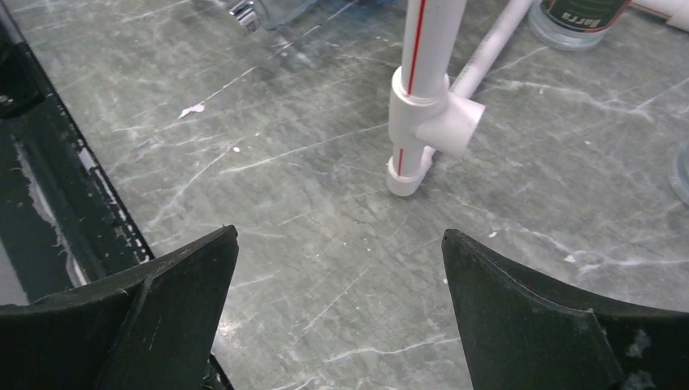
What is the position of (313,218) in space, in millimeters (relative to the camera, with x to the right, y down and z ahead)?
(-39, 26, 367)

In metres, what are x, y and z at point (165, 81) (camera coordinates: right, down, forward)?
(-0.235, -0.142, 0.444)

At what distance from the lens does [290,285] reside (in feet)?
1.128

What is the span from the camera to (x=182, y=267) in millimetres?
104

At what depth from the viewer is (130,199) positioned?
0.388 m

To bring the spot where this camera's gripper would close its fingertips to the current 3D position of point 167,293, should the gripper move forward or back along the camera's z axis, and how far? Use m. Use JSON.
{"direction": "back", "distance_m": 0.053}

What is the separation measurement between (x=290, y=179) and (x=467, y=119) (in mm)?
221

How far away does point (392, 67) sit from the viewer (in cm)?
43.1

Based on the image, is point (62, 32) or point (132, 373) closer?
point (132, 373)

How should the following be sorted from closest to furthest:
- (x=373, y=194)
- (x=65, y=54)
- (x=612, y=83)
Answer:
(x=373, y=194), (x=612, y=83), (x=65, y=54)

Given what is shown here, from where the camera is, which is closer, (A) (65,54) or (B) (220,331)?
(B) (220,331)

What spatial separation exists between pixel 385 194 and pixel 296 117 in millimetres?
141

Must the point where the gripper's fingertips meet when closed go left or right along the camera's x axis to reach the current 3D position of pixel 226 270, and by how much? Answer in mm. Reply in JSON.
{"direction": "left", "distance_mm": 44}

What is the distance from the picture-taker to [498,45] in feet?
1.327

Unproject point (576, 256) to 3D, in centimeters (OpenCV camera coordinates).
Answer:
(21.8, 6.1, 33.8)

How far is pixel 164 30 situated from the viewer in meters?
0.477

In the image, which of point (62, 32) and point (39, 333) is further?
point (62, 32)

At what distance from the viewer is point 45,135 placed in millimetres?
423

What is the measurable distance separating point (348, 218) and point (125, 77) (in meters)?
0.349

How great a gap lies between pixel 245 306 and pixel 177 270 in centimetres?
25.8

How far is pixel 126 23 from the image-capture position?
0.485 m

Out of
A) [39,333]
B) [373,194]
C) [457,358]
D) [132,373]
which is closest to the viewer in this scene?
[39,333]

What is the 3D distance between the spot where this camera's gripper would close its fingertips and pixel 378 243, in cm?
20.9

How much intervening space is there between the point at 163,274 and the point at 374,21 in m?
0.448

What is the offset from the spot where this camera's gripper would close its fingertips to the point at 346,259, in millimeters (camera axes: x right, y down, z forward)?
(1, 47, 200)

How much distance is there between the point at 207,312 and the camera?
4.78 inches

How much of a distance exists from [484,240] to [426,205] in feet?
0.215
